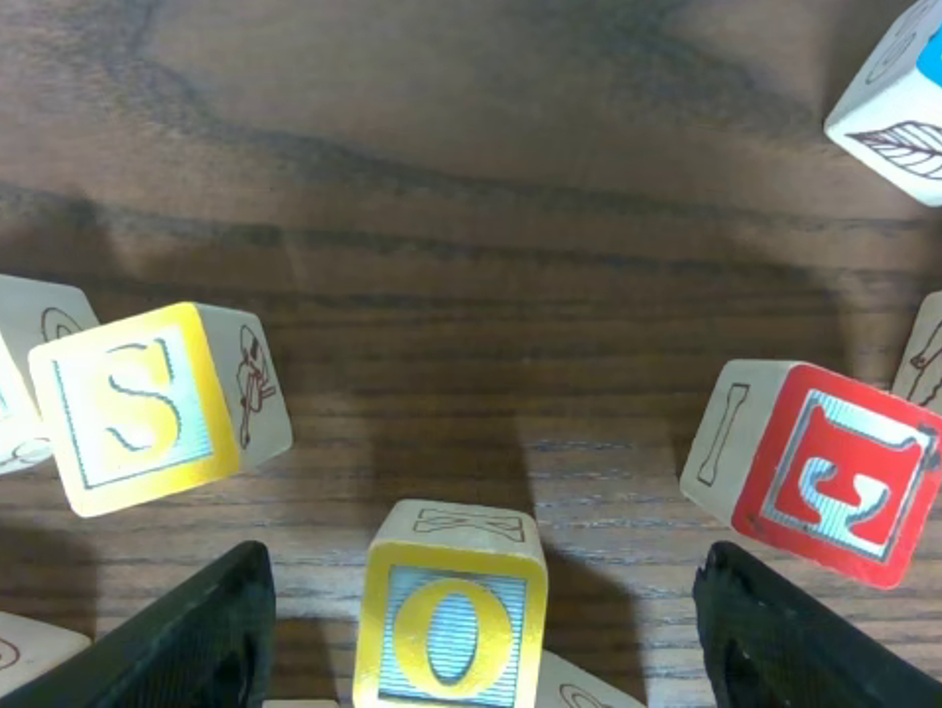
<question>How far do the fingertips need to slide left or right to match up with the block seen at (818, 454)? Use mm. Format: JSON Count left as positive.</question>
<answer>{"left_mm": -56}</answer>
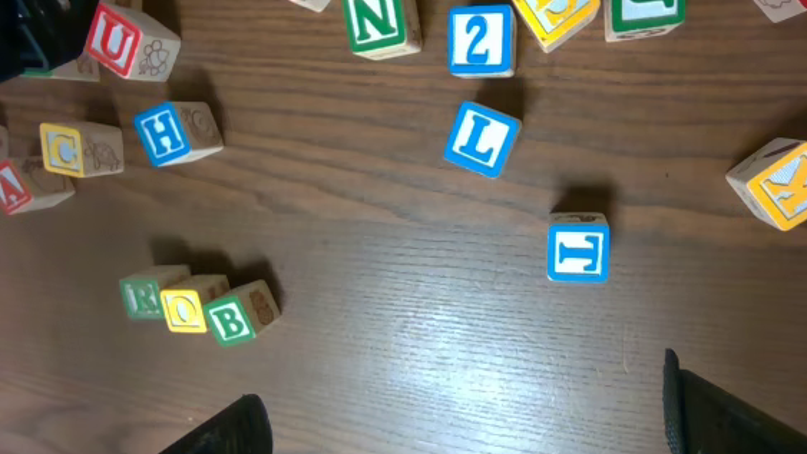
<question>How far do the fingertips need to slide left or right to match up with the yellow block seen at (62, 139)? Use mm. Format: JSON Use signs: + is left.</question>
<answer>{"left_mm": 241}</answer>
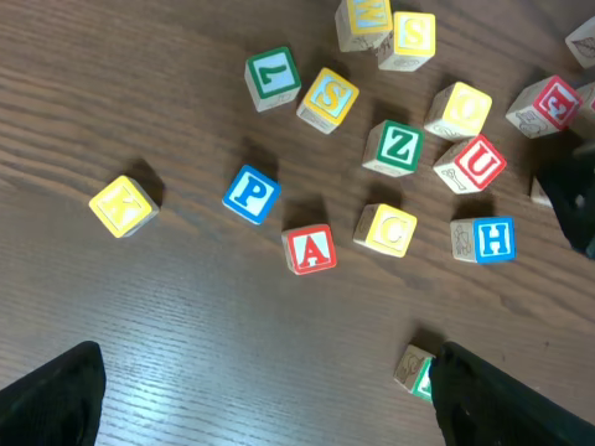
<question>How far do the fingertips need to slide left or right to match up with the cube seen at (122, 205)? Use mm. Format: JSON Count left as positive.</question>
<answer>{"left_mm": 92}</answer>
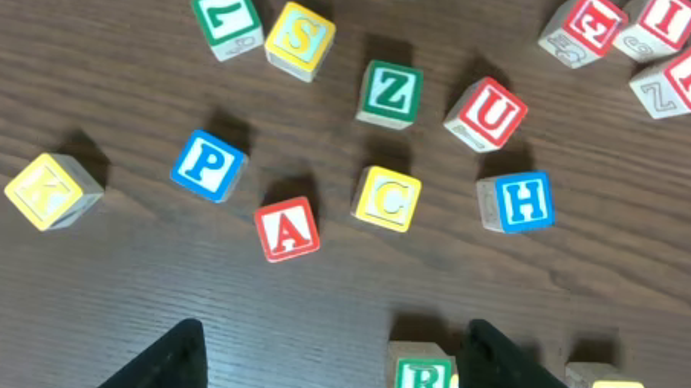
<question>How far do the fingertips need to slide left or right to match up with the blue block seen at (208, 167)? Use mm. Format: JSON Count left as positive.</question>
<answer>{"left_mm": 63}</answer>
